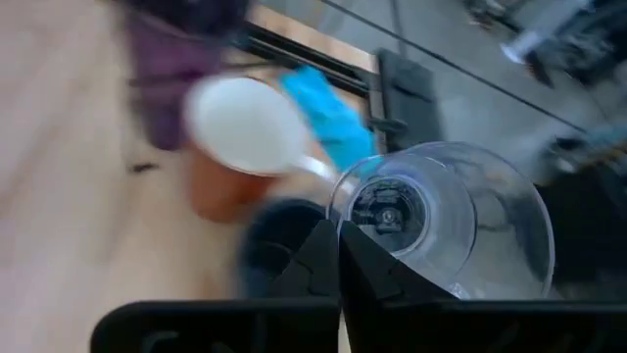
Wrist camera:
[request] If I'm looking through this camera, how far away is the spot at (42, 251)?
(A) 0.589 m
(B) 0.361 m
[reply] B
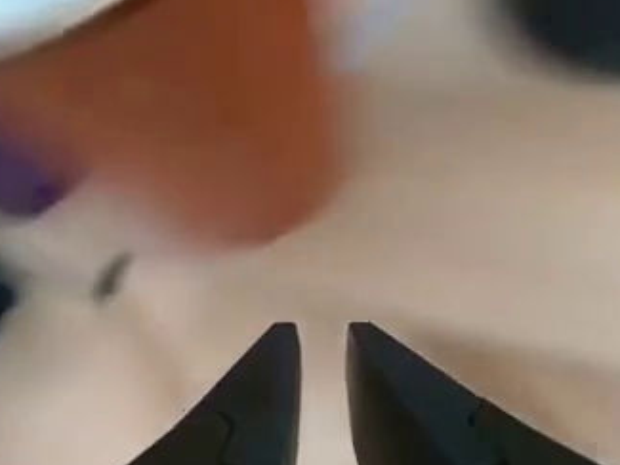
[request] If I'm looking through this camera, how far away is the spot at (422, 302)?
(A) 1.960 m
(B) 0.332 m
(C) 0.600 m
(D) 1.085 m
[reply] B
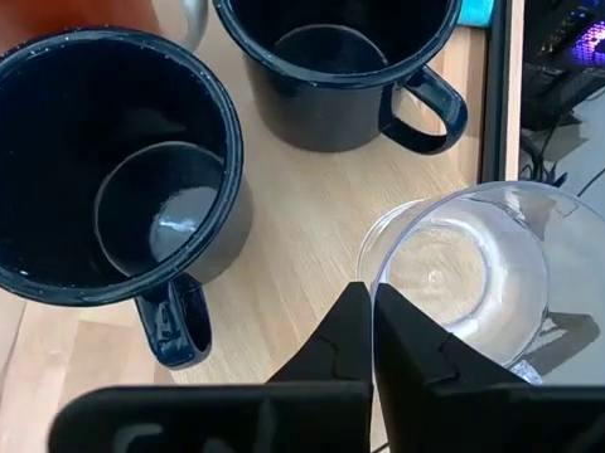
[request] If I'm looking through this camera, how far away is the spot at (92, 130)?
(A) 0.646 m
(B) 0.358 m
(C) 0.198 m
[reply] C
